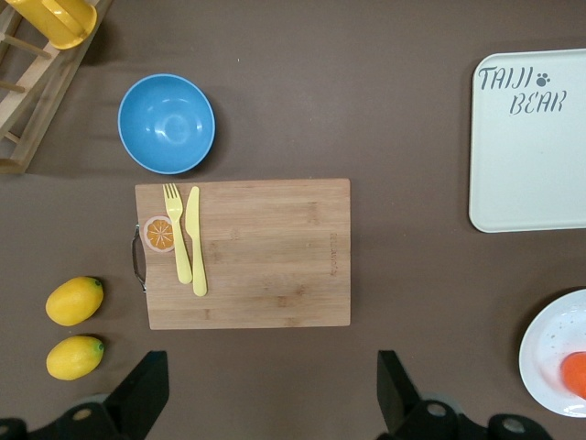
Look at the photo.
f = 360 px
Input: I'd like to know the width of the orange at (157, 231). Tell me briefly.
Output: About 44 mm across.
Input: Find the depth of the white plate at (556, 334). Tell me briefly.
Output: Depth: 590 mm.
